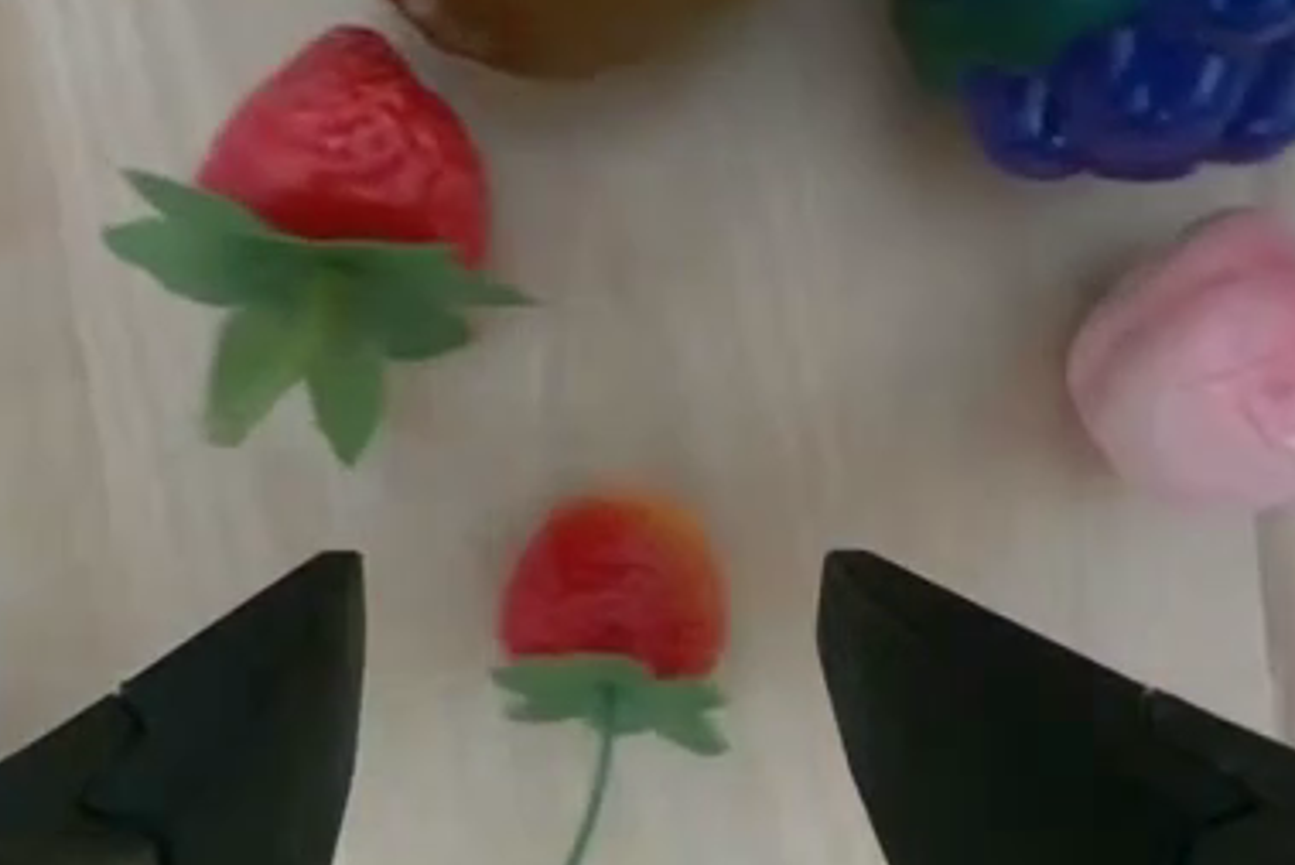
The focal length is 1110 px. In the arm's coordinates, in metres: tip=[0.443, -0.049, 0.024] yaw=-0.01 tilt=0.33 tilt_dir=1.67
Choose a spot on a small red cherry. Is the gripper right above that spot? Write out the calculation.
Small red cherry: at (616, 586)
Spot straight below the gripper: (598, 589)
Offset right in the picture ≈ 0.002 m
Offset up in the picture ≈ 0.000 m
Picture right, in the arm's axes = (cos(yaw), sin(yaw)) = (cos(-0.01), sin(-0.01)) = (1.000, -0.010)
Picture up, in the arm's axes = (-sin(yaw), cos(yaw)) = (0.010, 1.000)
Move = offset right · picture right + offset up · picture up = 0.002 · (1.000, -0.010) + 0.000 · (0.010, 1.000) = (0.002, 0.000) m
Goal = tip + move = (0.443, -0.049) + (0.002, 0.000) = (0.445, -0.049) m
Length of the move = √(0.002² + 0.000²) = 0.002 m
Lined up (within 0.02 m)? 0.002 < 0.02, so yes
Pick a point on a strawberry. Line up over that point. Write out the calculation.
Strawberry: at (339, 179)
Spot straight below the gripper: (598, 589)
Offset right in the picture ≈ -0.025 m
Offset up in the picture ≈ 0.042 m
Picture right, in the arm's axes = (cos(yaw), sin(yaw)) = (cos(-0.01), sin(-0.01)) = (1.000, -0.010)
Picture up, in the arm's axes = (-sin(yaw), cos(yaw)) = (0.010, 1.000)
Move = offset right · picture right + offset up · picture up = -0.025 · (1.000, -0.010) + 0.042 · (0.010, 1.000) = (-0.025, 0.042) m
Goal = tip + move = (0.443, -0.049) + (-0.025, 0.042) = (0.418, -0.007) m
Length of the move = √((-0.025)² + 0.042²) = 0.049 m
Lined up to begin with (within 0.02 m)? 0.049 ≥ 0.02, so no
